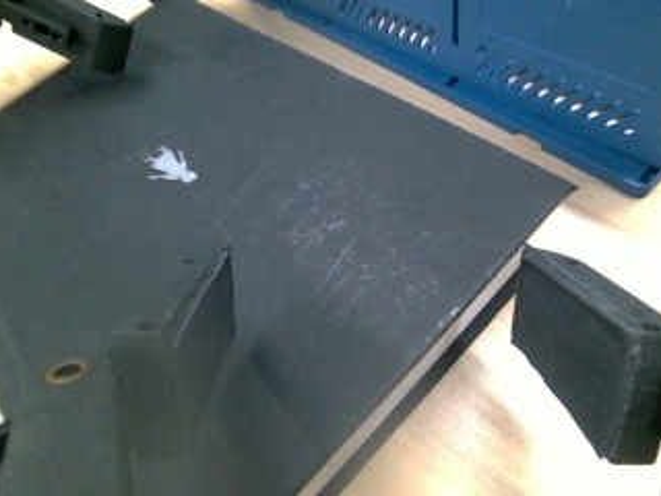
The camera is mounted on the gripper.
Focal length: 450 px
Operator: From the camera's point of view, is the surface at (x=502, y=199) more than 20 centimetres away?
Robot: No.
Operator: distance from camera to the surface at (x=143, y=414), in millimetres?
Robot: 65 millimetres.
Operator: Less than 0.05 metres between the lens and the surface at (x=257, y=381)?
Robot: No.
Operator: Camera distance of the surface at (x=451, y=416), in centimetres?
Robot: Roughly 12.9 centimetres from the viewpoint.
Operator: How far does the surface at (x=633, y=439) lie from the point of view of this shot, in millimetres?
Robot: About 66 millimetres.
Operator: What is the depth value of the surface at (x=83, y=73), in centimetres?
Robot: 19.2 centimetres or so.
